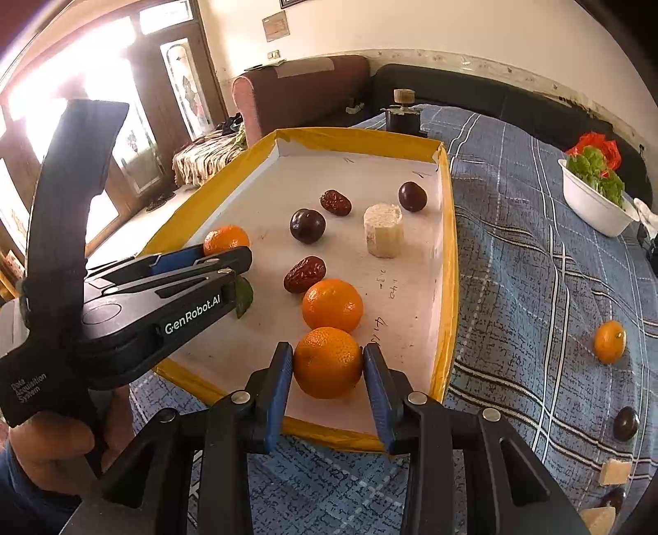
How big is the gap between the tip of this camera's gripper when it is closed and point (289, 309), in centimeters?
5.3

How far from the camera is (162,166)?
7.220 feet

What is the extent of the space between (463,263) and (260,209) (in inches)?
7.93

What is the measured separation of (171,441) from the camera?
53 mm

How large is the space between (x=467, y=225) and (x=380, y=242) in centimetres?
9.8

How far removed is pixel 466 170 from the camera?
0.27m

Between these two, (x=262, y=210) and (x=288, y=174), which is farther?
(x=288, y=174)

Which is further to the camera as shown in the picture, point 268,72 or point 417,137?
point 268,72

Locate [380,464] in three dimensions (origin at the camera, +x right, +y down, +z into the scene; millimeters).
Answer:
(29, 93, 104)

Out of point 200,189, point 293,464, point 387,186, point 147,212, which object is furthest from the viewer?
point 147,212

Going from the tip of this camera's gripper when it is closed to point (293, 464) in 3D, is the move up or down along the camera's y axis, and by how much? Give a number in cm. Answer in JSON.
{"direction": "down", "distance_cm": 5.9}

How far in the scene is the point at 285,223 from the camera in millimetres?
230

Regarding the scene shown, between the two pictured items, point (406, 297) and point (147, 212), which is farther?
point (147, 212)

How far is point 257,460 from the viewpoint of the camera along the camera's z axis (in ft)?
0.36

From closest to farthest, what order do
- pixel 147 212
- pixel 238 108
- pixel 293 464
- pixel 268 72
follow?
1. pixel 293 464
2. pixel 268 72
3. pixel 238 108
4. pixel 147 212

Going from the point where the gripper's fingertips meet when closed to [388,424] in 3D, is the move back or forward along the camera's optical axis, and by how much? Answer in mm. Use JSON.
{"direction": "back", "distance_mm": 59}

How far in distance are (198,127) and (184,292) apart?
3.30 m

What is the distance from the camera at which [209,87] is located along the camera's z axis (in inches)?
83.22

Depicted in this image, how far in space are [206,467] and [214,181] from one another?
26.0cm

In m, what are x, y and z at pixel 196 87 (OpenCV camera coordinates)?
(-1.506, -2.300, 2.003)

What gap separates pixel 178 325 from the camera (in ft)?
0.26

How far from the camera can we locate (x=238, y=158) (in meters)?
0.26

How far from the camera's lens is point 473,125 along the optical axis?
38.7 centimetres

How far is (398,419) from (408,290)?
111 mm

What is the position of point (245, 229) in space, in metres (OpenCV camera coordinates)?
(-0.077, -0.053, 0.233)

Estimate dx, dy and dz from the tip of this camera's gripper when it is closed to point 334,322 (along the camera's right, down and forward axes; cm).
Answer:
(0.4, -1.5, 0.9)

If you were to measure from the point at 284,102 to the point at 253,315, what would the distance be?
1303mm
